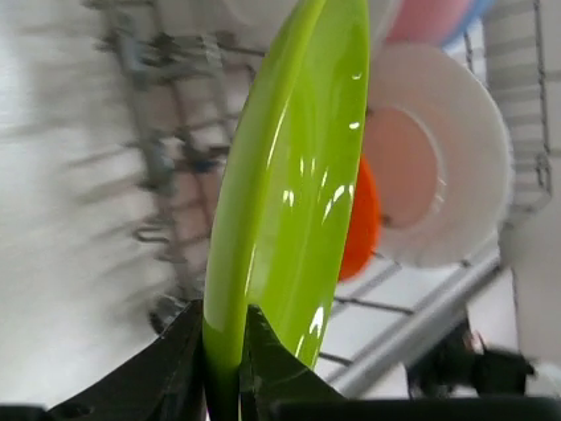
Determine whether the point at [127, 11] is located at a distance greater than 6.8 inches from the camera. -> Yes.
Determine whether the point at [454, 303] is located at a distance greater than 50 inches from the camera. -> No.
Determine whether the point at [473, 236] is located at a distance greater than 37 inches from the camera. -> No.
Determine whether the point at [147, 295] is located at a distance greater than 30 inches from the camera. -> No.
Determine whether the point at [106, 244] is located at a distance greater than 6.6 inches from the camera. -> Yes.
